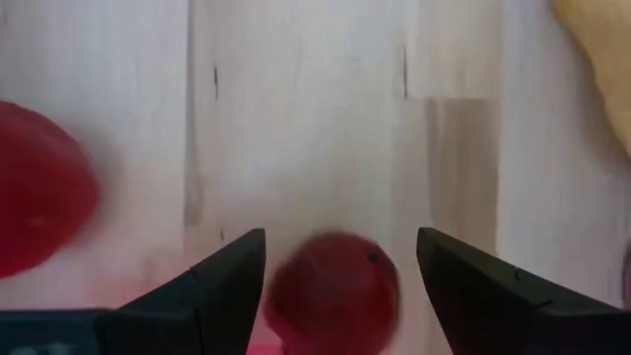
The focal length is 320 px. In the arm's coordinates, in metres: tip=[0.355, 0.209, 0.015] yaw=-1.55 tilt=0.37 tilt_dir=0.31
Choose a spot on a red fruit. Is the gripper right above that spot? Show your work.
Red fruit: at (331, 302)
Going straight down, the gripper lands at: (348, 226)
Gap right in the image ≈ -0.006 m
Gap up in the image ≈ -0.025 m
Image right, in the arm's axes = (cos(yaw), sin(yaw)) = (cos(-1.55), sin(-1.55)) = (0.021, -1.000)
Image up, in the arm's axes = (-sin(yaw), cos(yaw)) = (1.000, 0.021)
Move = gap right × image right + gap up × image up = -0.006 × (0.021, -1.000) + (-0.025) × (1.000, 0.021) = (-0.025, 0.005) m
New position = tip + move = (0.355, 0.209) + (-0.025, 0.005) = (0.330, 0.214) m
Distance to move = √((-0.025)² + 0.005²) = 0.025 m
Lined up (within 0.02 m)? 0.025 ≥ 0.02, so no
